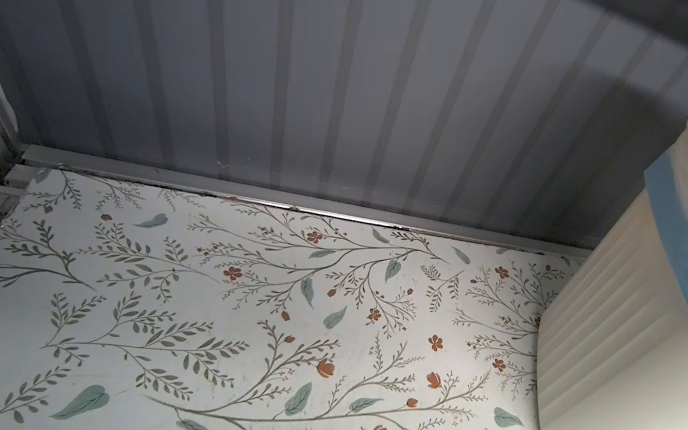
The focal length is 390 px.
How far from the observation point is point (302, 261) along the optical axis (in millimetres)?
435

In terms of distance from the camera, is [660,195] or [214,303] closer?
[660,195]

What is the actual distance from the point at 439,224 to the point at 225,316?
0.945ft

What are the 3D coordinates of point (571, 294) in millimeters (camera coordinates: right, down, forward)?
(234, 75, 363)

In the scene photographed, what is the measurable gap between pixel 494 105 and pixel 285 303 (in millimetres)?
294

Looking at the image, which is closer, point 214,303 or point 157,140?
point 214,303

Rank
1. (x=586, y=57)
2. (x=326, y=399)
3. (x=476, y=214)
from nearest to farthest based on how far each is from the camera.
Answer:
(x=326, y=399)
(x=586, y=57)
(x=476, y=214)

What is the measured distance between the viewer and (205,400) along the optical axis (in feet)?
1.086

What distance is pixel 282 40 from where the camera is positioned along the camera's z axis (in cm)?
40.4

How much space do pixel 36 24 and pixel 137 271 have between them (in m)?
0.211

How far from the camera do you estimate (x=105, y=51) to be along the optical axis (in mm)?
430

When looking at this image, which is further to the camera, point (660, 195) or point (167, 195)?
point (167, 195)

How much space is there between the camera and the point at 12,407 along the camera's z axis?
315 mm

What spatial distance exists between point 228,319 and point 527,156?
1.221 ft

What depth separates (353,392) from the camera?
35.0 centimetres

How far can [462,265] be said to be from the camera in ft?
1.539

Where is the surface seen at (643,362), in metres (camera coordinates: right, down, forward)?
(0.206, 0.094, 0.228)

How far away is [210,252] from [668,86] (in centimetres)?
51.0

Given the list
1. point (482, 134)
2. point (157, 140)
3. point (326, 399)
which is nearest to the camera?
point (326, 399)

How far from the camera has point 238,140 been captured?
483 millimetres

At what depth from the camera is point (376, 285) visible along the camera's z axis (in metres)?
0.429

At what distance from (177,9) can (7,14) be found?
136 mm

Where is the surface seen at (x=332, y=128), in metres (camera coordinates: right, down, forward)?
(-0.007, -0.086, 0.462)
